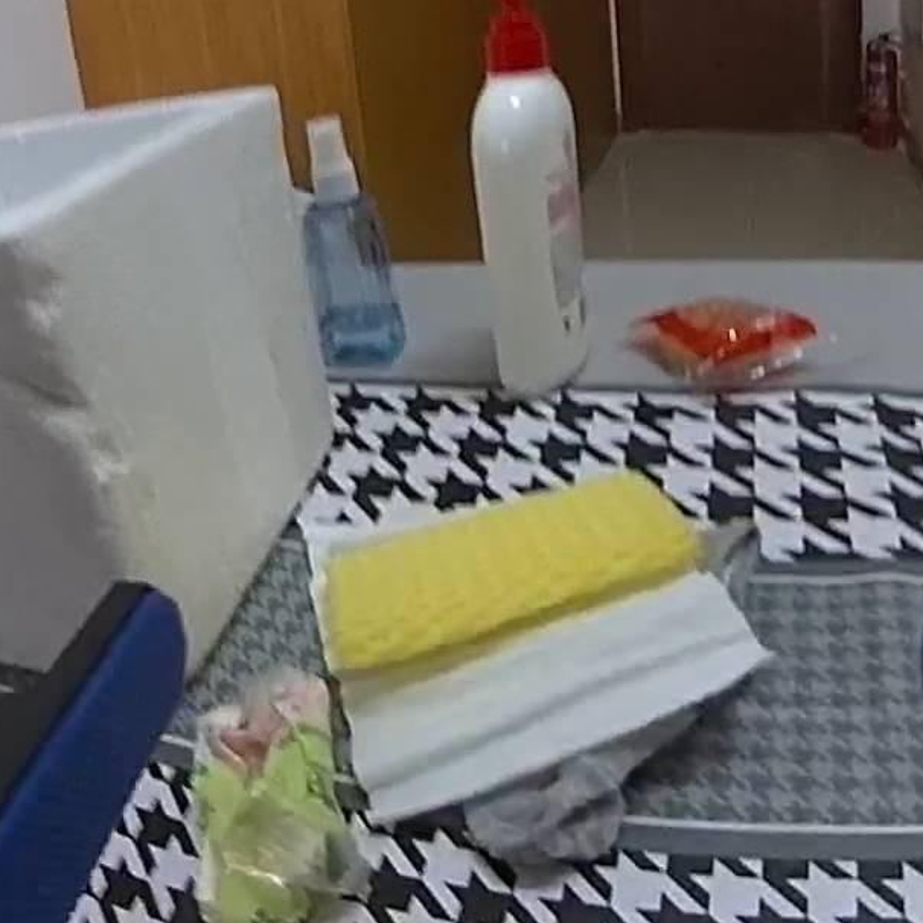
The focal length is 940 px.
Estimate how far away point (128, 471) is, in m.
0.249
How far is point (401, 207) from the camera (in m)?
1.700
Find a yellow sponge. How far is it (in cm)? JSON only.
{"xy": [529, 559], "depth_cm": 27.8}
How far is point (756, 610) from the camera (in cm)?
29.8
